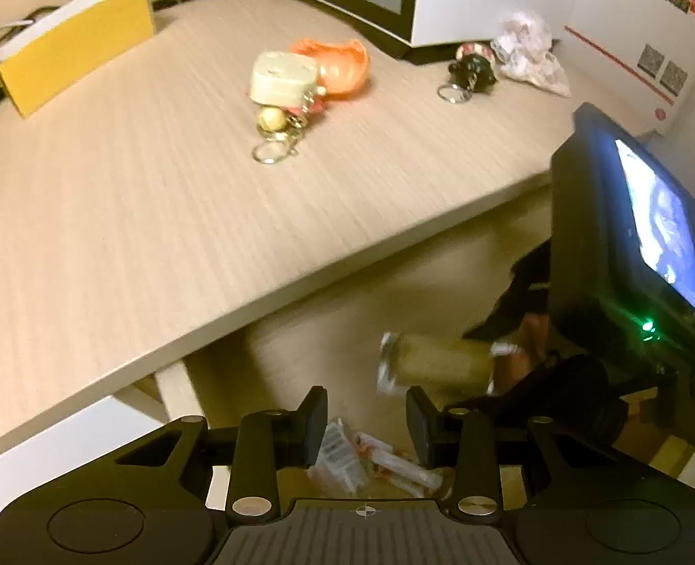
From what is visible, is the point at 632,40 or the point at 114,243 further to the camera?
the point at 632,40

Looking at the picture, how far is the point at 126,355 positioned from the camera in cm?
13.7

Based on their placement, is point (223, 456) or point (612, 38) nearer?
point (223, 456)

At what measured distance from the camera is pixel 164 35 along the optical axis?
325 mm

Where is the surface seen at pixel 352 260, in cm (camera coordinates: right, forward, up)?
(0.2, 16.7, 1.0)

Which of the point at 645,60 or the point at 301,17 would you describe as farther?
the point at 301,17

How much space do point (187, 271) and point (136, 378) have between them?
5.2 cm

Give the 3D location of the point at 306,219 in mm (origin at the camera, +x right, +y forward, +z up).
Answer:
(-19, 173, 29)

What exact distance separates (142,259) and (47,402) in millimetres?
82

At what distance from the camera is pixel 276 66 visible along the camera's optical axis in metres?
0.191

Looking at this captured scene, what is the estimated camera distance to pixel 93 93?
0.263 metres

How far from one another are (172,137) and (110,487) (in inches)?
8.42

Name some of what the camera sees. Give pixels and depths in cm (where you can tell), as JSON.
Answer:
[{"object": "black keychain", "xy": [471, 69], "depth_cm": 22.2}, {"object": "lit screen", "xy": [665, 220]}, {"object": "yellow box", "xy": [76, 42]}, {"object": "red-and-white packet", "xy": [404, 471]}, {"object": "barcode packet", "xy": [338, 450]}, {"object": "orange wrapper", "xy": [342, 65], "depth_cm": 21.7}]

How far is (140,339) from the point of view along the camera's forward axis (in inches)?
5.54

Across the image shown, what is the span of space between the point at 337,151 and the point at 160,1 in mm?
456

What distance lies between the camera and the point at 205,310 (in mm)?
148

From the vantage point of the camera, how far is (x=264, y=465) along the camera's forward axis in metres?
0.071

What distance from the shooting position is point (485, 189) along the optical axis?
186mm
